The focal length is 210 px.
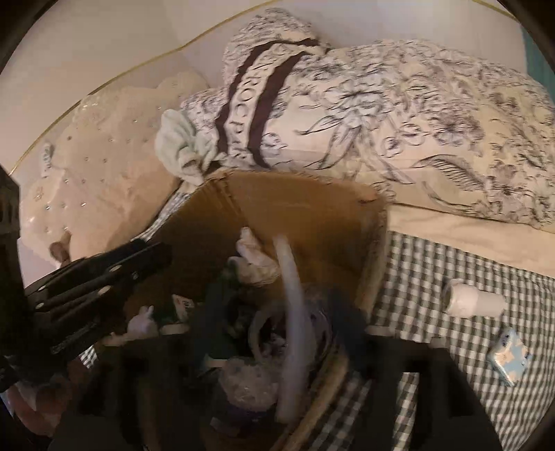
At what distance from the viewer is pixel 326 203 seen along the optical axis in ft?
0.684

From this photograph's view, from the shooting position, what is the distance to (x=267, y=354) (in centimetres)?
22.5

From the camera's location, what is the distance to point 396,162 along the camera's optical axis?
0.900 ft

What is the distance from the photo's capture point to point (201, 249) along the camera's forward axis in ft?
0.925

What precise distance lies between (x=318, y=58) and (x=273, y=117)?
194 millimetres

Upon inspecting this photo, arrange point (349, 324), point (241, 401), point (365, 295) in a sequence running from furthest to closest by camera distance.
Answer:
1. point (241, 401)
2. point (365, 295)
3. point (349, 324)

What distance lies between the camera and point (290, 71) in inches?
12.74

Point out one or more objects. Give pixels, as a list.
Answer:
- pale tube (291, 312)
- white roll (475, 298)
- blue packet (510, 357)

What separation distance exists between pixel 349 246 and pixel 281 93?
0.952 ft

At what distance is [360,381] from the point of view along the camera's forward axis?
0.616ft

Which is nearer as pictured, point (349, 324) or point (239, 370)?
point (349, 324)

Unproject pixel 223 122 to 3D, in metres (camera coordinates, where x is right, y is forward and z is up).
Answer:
(-0.112, 0.392, 0.229)

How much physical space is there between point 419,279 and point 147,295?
35.4 cm

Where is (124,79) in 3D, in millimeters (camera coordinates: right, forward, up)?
(-967, 822, 970)

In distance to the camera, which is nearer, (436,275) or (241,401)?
(241,401)

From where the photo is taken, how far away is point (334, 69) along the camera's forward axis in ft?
1.032

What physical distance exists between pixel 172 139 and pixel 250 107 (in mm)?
330

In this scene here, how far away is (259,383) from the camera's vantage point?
165 mm
